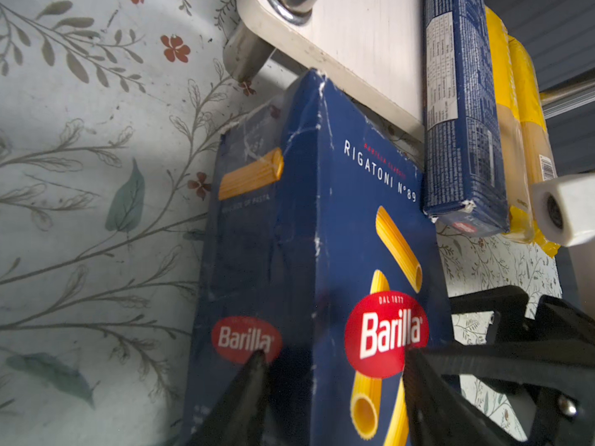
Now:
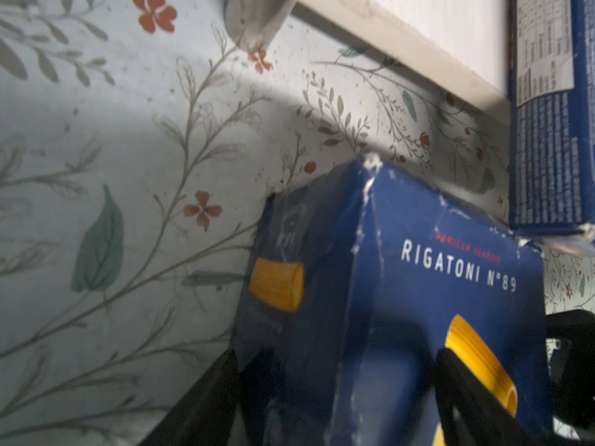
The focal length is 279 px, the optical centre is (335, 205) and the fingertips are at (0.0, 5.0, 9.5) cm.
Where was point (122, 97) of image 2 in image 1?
[150, 101]
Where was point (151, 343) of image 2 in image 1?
[159, 277]
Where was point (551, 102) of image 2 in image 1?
[445, 126]
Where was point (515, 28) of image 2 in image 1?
[425, 81]
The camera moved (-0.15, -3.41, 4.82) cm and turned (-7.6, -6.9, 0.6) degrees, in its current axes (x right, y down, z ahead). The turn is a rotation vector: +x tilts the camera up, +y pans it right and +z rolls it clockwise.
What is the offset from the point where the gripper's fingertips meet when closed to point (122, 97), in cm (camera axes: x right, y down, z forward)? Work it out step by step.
In image 1: (150, 101)
Lens distortion: small
With the camera's turn undone = (150, 101) rotated by (7.6, 6.9, -0.6) degrees = (185, 67)
Shift in x = 185 - 122 = 63 px
Pixels from centre = 185 - 335 = -150 px
Depth = (focal length * move right - pixels from centre * move ahead) / shift = (279 * (-0.15) - (-150) * 4.82) / 63 = (-41.85 - (-723)) / 63 = 681.15 / 63 = 10.8 cm
Right of the camera: about -8.3 cm
Down from the camera: about -4.0 cm
From the fingertips = (right, down, depth) - fingertips = (-8.3, -4.0, 10.8) - (0.0, 5.0, 9.5) = (-8.3, -9.0, 1.3) cm
Between the fingers? no
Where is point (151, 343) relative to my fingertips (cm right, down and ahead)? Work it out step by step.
In image 1: (159, 277)
Lens distortion: small
With the camera's turn undone = (159, 277) rotated by (7.6, 6.9, -0.6) degrees = (207, 237)
Shift in y = 237 - 343 = -106 px
Pixels from centre = 237 - 205 = 32 px
Depth = (focal length * move down - pixels from centre * move ahead) / shift = (279 * (-3.41) - 32 * 4.82) / (-106) = (-951.39 - 154.24) / (-106) = -1105.63 / (-106) = 10.4 cm
Right of the camera: about -6.9 cm
Down from the camera: about 4.8 cm
From the fingertips = (right, down, depth) - fingertips = (-6.9, 4.8, 10.4) - (0.0, 5.0, 9.5) = (-6.9, -0.2, 0.9) cm
Between the fingers? no
